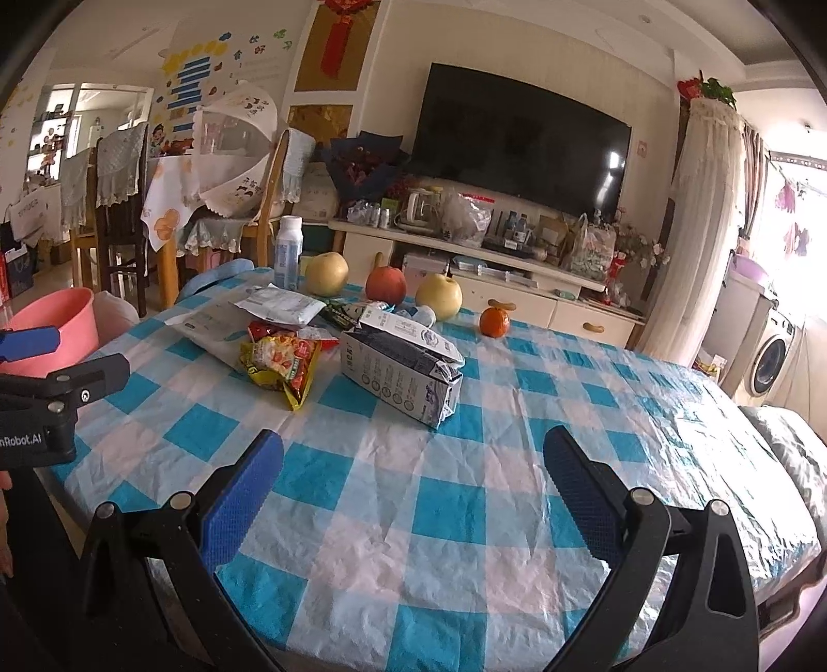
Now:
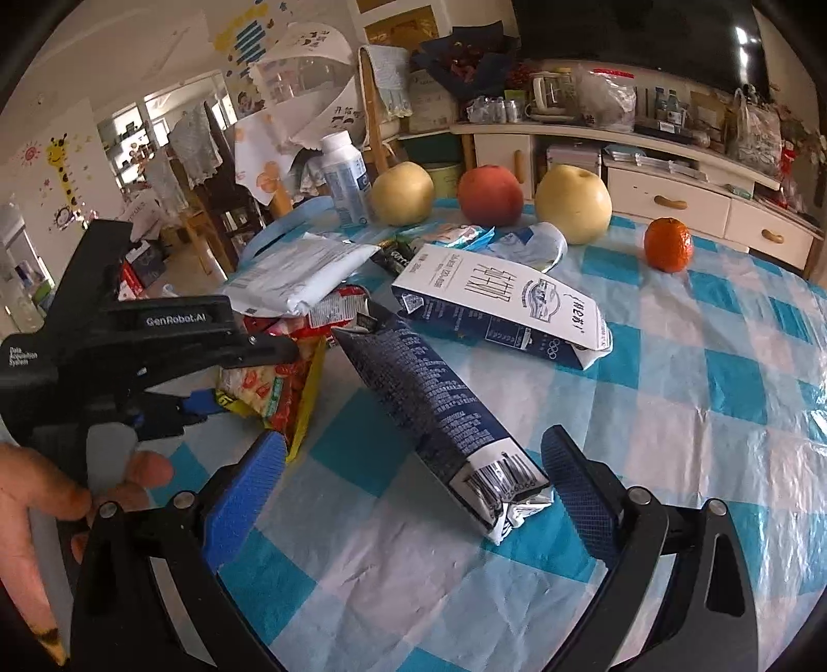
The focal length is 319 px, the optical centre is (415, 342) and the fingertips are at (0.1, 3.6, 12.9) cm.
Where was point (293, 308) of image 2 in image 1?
[301, 323]
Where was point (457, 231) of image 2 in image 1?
[376, 303]
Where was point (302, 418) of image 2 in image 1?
[308, 384]
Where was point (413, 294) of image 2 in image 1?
[370, 328]
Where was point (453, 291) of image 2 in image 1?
[389, 329]
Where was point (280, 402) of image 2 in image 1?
[297, 372]
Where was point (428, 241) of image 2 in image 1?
[359, 306]
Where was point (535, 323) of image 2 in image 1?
[429, 347]
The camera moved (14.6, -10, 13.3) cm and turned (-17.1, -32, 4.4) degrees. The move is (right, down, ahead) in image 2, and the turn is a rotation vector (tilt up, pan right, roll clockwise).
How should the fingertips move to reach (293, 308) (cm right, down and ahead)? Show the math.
Match in image 1: (301, 323)
Lens distortion: small
Corrected for the turn = (301, 323) rotated by (17.1, 32, -4.4) degrees = (480, 225)
Parallax in x = 480 − 293 = 187 px
Pixels from centre = 480 − 415 = 65 px
Depth = (focal length × move right − pixels from centre × move ahead) ÷ parallax = (319 × 14.6 − 65 × 13.3) ÷ 187 = (4657.4 − 864.5) ÷ 187 = 3792.9 ÷ 187 = 20.3 cm
Right of the camera ≈ -8.3 cm
Down from the camera ≈ -2.2 cm
Offset = (right, down, depth) − fingertips = (-8.3, -2.2, 20.3) − (0.1, 3.6, 12.9) = (-8.4, -5.8, 7.4) cm
Would closing now pinch that exact spot? no
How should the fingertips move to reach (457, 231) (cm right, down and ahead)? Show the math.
Match in image 1: (376, 303)
Lens distortion: small
Corrected for the turn = (376, 303) rotated by (17.1, 32, -4.4) degrees = (562, 184)
Parallax in x = 562 − 457 = 105 px
Pixels from centre = 562 − 415 = 147 px
Depth = (focal length × move right − pixels from centre × move ahead) ÷ parallax = (319 × 14.6 − 147 × 13.3) ÷ 105 = (4657.4 − 1955.1) ÷ 105 = 2702.3 ÷ 105 = 25.7 cm
Right of the camera ≈ 3.5 cm
Down from the camera ≈ -9.4 cm
Offset = (right, down, depth) − fingertips = (3.5, -9.4, 25.7) − (0.1, 3.6, 12.9) = (3.4, -13.0, 12.8) cm
Would closing now pinch that exact spot? no
